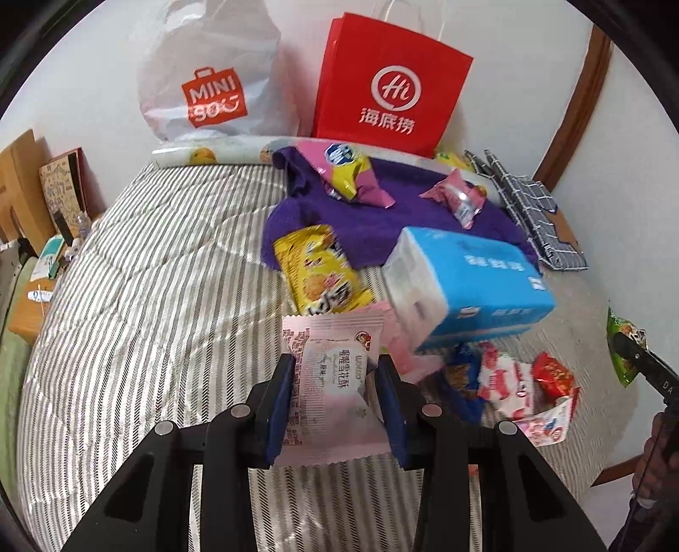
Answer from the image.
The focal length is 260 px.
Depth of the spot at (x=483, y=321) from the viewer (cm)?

~17.4 cm.

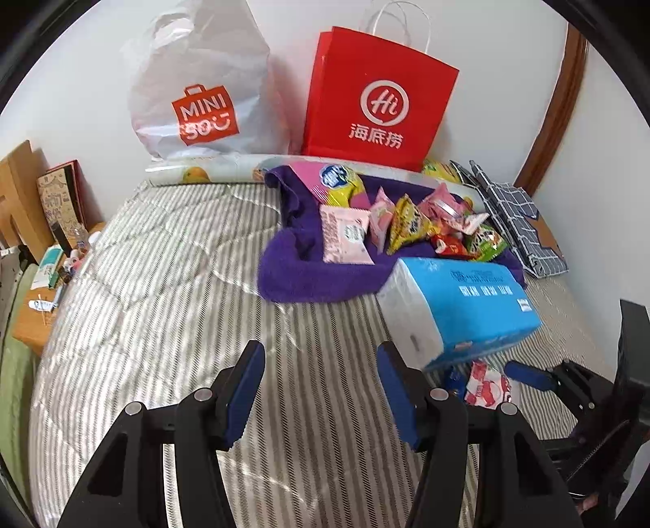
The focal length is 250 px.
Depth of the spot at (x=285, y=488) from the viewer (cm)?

~10.4 cm.

